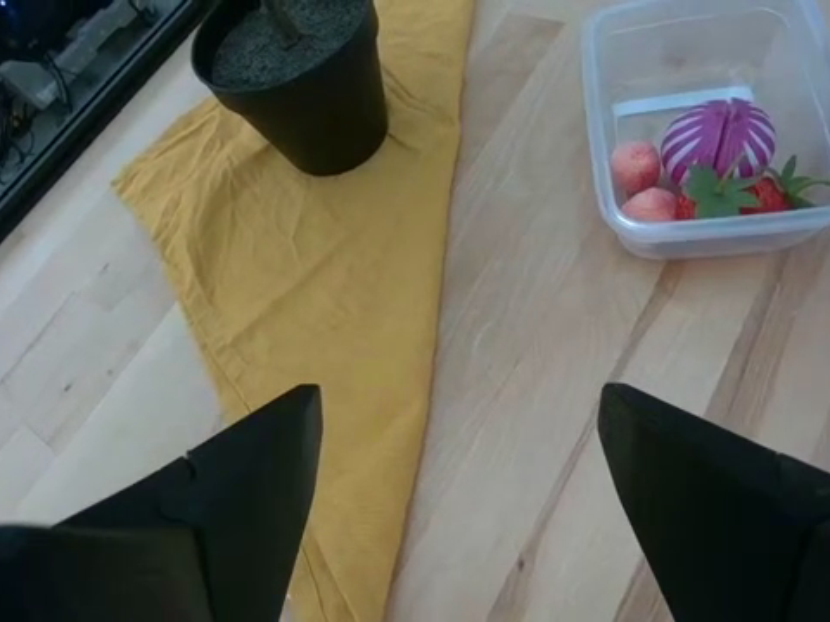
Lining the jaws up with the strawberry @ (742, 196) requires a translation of 0.15 m right and 0.02 m up.
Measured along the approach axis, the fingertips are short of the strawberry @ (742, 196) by 0.18 m.
